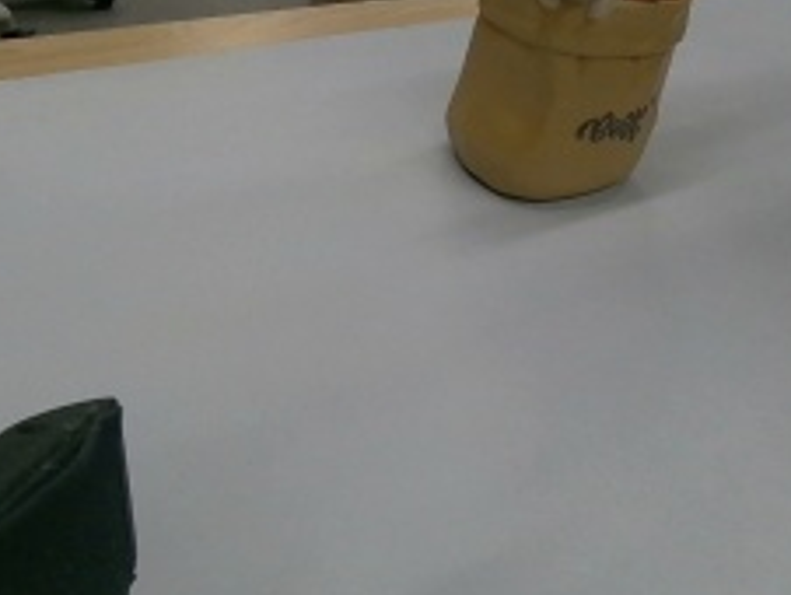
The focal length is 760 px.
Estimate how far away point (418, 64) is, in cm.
39.3
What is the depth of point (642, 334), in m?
0.254
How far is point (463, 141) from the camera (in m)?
0.305
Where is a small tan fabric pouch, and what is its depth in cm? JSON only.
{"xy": [551, 110], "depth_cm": 27.8}
